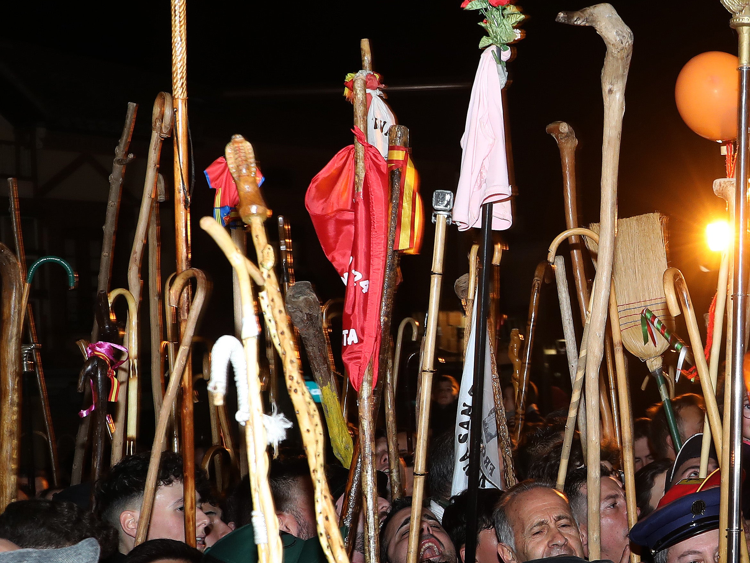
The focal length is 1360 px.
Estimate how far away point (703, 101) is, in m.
4.887
